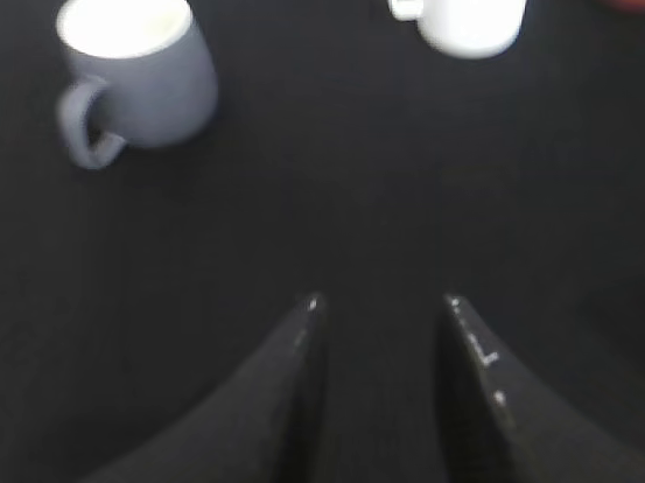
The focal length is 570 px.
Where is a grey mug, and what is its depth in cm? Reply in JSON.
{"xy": [134, 69], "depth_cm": 34.2}
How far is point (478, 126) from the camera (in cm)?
40.5
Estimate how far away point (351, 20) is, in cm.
48.6
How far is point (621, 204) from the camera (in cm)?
36.4
